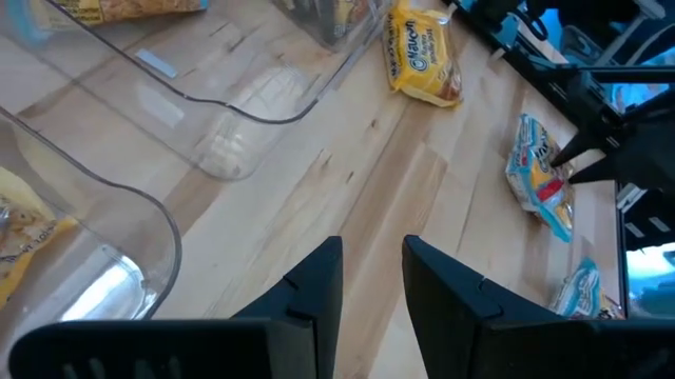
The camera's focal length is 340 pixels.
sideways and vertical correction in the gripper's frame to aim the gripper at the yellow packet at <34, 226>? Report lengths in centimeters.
18.0 cm left, 2.6 cm down
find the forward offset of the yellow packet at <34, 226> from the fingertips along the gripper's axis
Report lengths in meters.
0.072 m
